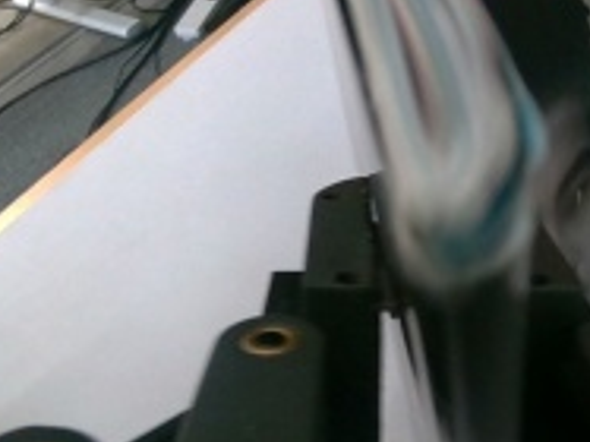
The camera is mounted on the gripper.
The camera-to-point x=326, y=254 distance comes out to 0.3 feet.
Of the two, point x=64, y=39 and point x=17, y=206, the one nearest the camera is point x=17, y=206.
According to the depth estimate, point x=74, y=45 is 6.5 feet from the camera.
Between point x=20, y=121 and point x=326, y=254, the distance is 6.0 feet.
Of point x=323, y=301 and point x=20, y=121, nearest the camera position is point x=323, y=301.
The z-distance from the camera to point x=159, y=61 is 6.0 feet.
